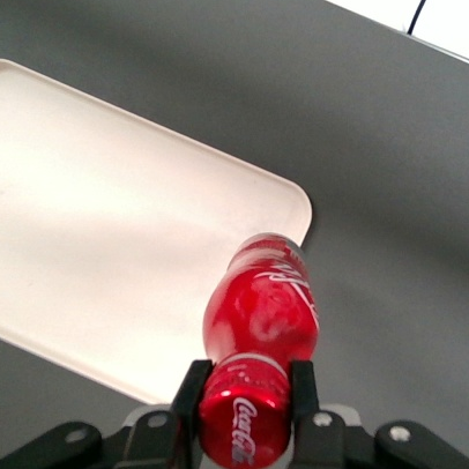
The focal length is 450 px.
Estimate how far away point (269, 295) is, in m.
0.167
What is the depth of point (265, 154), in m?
0.449
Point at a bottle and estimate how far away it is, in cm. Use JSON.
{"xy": [261, 314], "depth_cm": 16.0}
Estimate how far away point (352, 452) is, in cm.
9.9
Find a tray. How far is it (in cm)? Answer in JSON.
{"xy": [72, 221], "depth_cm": 45.1}
